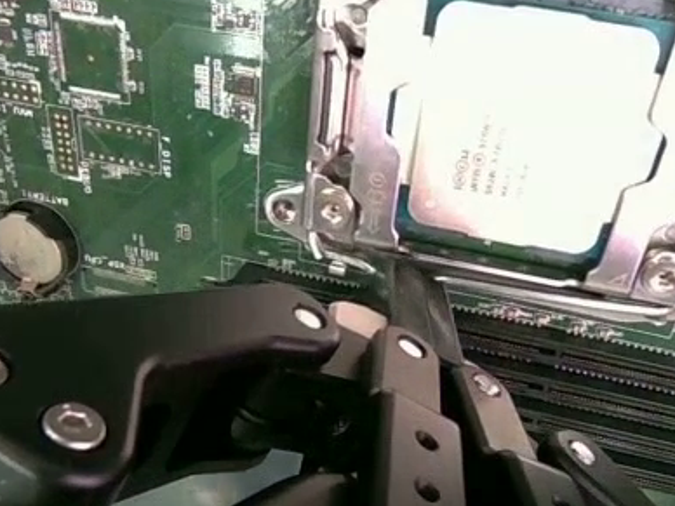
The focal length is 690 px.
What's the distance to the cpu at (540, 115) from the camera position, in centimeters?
About 12.7 centimeters.

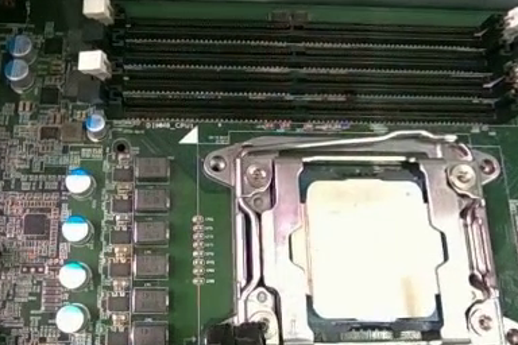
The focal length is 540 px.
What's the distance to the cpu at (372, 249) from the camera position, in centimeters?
About 16.9 centimeters.

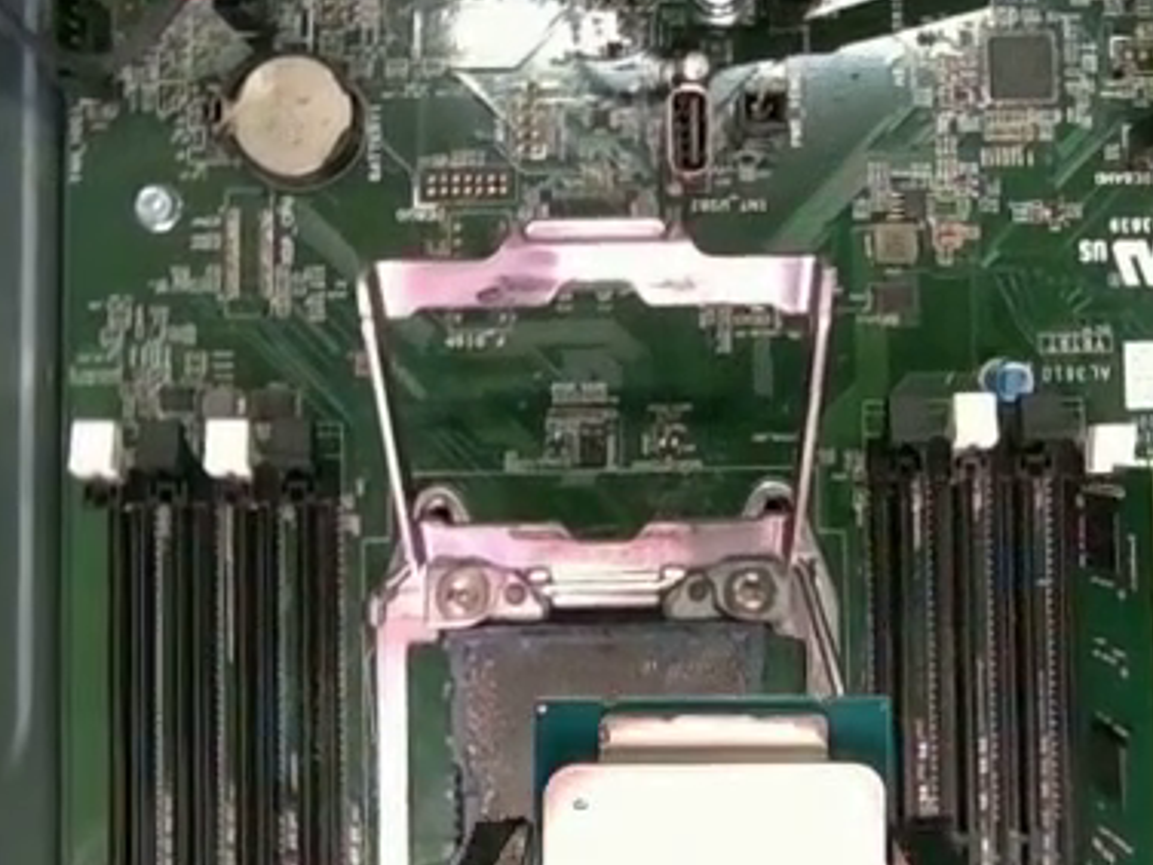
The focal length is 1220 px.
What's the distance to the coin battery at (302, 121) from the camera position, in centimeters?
About 20.0 centimeters.

